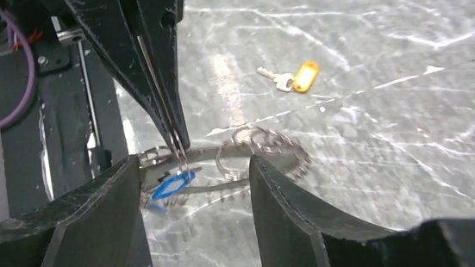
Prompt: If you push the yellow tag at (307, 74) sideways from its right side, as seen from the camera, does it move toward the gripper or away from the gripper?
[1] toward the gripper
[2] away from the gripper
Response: 1

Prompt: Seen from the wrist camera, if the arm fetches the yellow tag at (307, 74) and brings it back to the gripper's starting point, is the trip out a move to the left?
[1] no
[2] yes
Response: 1

